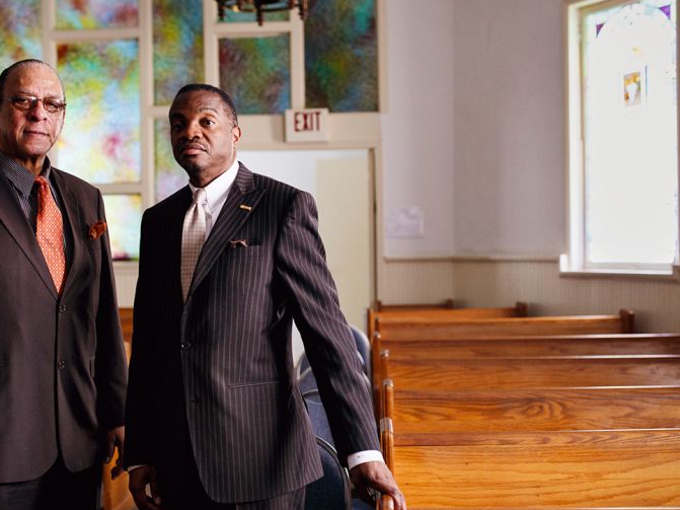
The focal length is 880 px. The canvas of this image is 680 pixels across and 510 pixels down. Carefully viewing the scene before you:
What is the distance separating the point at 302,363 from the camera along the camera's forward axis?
414cm

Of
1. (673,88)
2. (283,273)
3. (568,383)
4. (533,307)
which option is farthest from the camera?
(533,307)

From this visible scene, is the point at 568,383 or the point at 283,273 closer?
the point at 283,273

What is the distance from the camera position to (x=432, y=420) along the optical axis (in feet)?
8.83

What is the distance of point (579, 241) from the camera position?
242 inches

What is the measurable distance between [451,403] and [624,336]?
1.67 meters

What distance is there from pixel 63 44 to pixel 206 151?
6286 mm

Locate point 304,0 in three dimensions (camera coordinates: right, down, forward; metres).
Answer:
(-0.24, -1.68, 5.83)

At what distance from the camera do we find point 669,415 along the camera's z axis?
274cm

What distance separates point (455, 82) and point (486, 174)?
0.86 meters

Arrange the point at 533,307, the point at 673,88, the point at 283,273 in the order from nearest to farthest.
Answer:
the point at 283,273 < the point at 673,88 < the point at 533,307

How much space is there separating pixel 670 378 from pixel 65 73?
5828 mm

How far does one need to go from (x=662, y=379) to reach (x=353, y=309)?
4.16 metres

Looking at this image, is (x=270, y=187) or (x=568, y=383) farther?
(x=568, y=383)

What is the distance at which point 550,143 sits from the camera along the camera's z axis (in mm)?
6314

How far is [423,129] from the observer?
731 cm

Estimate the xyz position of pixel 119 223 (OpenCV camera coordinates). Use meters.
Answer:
(-1.90, -0.27, 7.45)

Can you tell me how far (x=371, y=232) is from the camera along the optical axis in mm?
7344

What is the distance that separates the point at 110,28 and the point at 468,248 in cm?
352

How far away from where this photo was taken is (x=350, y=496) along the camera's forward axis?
2.44m

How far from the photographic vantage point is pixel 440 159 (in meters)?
7.31

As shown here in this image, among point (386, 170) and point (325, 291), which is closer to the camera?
point (325, 291)

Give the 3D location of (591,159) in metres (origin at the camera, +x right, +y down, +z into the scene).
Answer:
(1.70, -0.65, 6.10)
